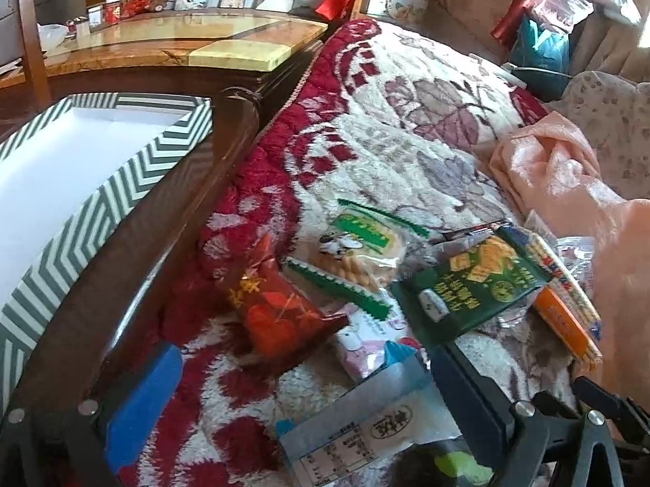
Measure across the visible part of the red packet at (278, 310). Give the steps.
Physical size ≈ 5.8 cm
Edge pixels: (233, 263), (312, 345)
Size in the image = √((312 − 233)² + (345 − 263)²) = 114 px
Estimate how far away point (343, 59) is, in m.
0.406
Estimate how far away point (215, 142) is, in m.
0.258
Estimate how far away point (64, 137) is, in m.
0.229
